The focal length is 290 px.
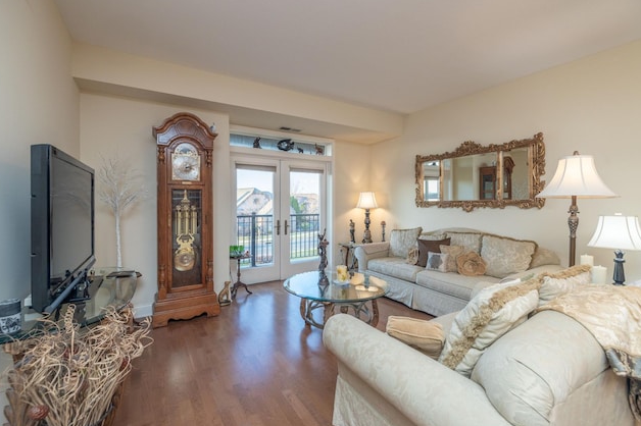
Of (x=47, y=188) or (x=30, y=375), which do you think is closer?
(x=30, y=375)

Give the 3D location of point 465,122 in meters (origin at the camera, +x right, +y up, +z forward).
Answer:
(1.97, 1.22, 3.97)

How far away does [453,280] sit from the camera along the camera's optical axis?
3.11 metres

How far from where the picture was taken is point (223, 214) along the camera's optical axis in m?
3.72

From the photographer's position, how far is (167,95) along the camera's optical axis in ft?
10.1

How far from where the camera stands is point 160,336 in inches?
110

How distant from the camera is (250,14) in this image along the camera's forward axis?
2.26m

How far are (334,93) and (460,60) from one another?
5.00 ft

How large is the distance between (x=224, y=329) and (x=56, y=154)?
2.14m

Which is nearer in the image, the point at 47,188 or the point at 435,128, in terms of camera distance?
the point at 47,188

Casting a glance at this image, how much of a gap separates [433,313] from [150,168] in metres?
3.58

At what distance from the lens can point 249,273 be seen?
15.0ft

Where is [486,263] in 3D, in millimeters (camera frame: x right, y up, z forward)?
(1873, -571, 3316)

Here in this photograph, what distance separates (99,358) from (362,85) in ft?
11.6

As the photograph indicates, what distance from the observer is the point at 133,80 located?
2.87 m

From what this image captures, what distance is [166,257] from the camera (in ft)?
10.2

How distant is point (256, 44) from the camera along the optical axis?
105 inches

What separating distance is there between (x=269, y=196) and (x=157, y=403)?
10.5 feet

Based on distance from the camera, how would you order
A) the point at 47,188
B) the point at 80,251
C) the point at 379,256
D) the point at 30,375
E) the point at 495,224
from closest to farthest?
the point at 30,375 < the point at 47,188 < the point at 80,251 < the point at 495,224 < the point at 379,256

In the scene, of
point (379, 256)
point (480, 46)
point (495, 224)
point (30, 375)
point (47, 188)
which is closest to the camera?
point (30, 375)

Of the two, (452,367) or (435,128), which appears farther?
(435,128)

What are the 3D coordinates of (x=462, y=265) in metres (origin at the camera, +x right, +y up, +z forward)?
(1.60, -0.59, 3.30)

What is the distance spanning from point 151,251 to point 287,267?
2.15 m
